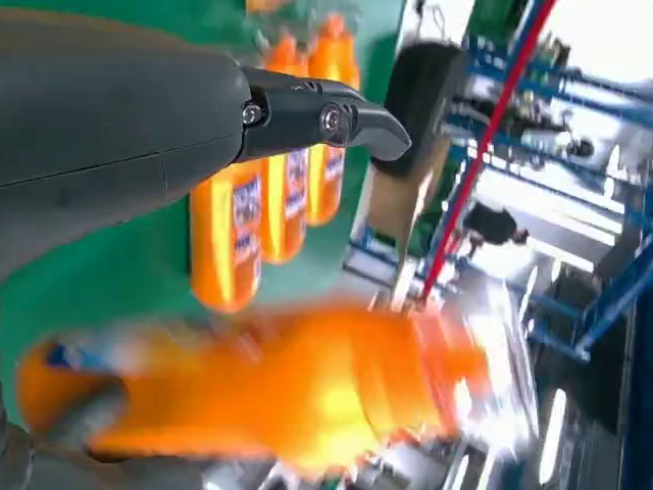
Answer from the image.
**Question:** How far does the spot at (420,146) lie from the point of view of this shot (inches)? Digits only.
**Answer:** 43.1

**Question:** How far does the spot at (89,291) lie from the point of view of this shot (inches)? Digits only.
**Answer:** 14.4

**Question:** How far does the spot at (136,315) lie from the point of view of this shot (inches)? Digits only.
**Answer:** 17.3

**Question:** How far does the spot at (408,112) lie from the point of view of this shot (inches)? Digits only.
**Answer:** 40.6

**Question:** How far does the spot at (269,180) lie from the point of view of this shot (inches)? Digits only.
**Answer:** 21.2

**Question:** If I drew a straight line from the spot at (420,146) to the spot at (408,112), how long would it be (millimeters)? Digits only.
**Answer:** 99

